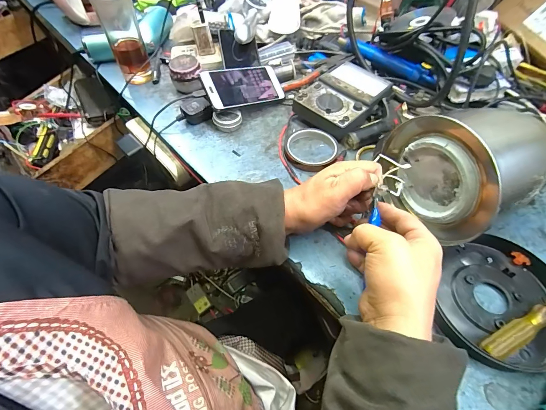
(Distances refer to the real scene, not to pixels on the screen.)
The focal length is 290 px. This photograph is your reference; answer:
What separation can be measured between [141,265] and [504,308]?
429 mm

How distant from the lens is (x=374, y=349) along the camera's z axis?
0.770 ft

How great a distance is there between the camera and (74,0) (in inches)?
27.34

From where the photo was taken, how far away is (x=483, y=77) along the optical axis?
493 millimetres

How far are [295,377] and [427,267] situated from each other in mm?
879

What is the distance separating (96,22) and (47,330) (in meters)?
0.87

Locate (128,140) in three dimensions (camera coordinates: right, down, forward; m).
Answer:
(-0.276, -0.123, 0.561)

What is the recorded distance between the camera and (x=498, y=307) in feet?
1.14

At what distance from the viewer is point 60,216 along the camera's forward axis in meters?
0.28

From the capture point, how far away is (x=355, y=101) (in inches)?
20.25

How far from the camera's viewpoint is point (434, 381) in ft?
0.69

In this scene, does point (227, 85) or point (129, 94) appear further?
point (129, 94)

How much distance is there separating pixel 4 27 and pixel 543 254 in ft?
5.34

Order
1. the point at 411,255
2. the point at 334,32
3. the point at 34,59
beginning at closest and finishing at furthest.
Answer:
the point at 411,255, the point at 334,32, the point at 34,59

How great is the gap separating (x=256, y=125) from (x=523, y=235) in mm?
445

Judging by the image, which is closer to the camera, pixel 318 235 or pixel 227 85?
pixel 318 235

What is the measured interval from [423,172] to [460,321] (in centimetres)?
17.9

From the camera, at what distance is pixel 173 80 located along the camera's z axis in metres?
0.56

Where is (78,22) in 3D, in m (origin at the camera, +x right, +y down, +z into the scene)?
(-0.504, -0.472, 0.759)

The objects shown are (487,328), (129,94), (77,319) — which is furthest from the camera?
(129,94)

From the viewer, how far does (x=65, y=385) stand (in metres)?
0.16

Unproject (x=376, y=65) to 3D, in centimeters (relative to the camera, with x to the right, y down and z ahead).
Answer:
(22.5, -30.4, 64.0)

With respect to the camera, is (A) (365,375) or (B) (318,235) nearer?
(A) (365,375)
